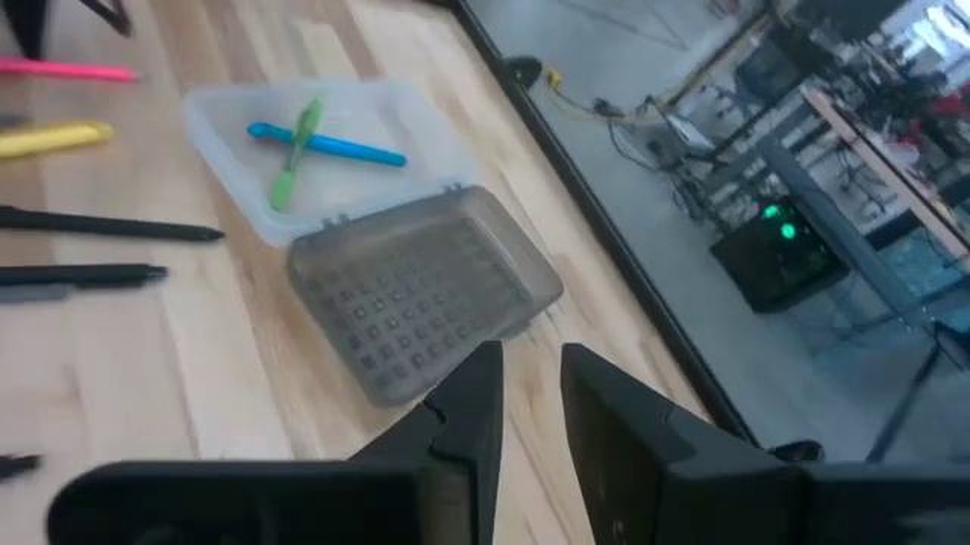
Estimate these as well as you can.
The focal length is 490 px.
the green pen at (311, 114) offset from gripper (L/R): Left: 15.9 cm
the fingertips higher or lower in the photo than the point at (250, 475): Higher
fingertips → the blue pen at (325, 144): 36.3 cm
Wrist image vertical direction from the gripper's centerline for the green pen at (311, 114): Up
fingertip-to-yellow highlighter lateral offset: Left: 28.6 cm
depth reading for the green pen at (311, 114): 41.1 cm
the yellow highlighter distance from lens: 29.2 cm
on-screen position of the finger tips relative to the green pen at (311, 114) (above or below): Below
